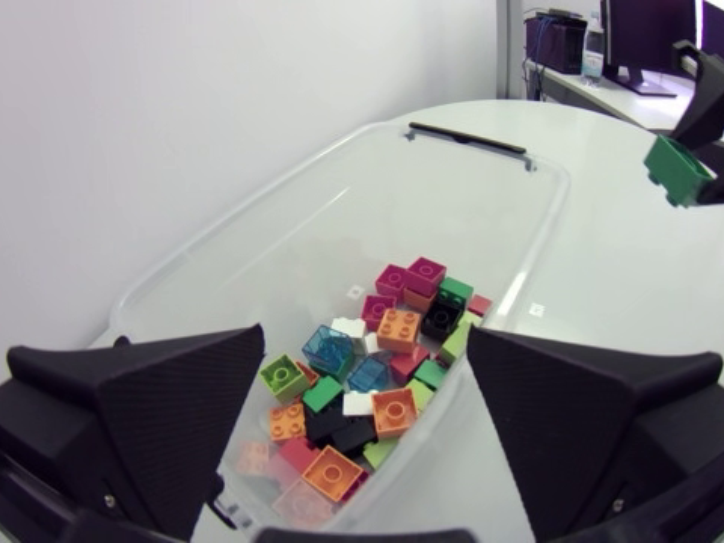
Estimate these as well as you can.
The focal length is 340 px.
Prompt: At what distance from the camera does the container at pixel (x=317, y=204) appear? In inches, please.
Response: about 10.8 in

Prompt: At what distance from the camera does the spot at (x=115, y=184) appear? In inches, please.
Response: about 14.1 in

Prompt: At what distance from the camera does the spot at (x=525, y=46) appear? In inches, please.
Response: about 43.1 in

